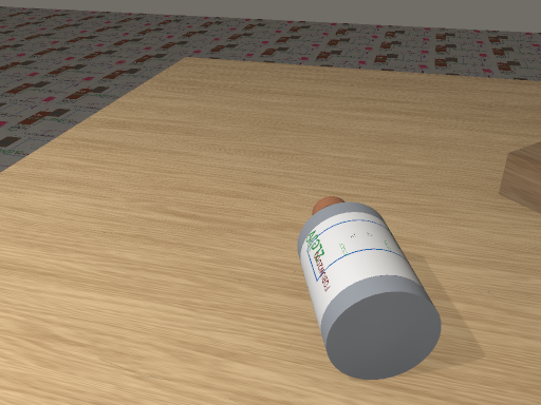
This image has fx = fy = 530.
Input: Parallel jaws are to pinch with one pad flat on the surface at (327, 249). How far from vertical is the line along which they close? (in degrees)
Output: 42 degrees
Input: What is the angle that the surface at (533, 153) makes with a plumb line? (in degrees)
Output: 90 degrees
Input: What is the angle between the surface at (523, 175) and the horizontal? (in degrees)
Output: 90 degrees
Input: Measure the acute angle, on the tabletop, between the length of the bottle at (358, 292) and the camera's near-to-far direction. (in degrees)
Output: 7 degrees
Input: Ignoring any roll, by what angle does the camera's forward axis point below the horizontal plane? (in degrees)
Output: 30 degrees
